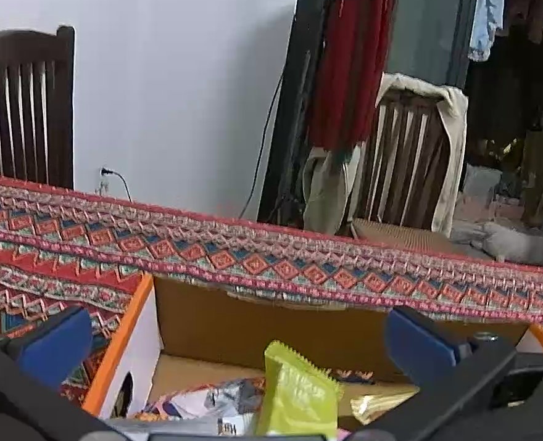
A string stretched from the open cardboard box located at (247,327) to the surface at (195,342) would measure 4.2 cm.
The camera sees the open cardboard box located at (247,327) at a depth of 33.9 cm.
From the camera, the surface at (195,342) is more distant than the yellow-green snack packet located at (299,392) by 10.7 cm.
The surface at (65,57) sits 98.8 cm from the camera.
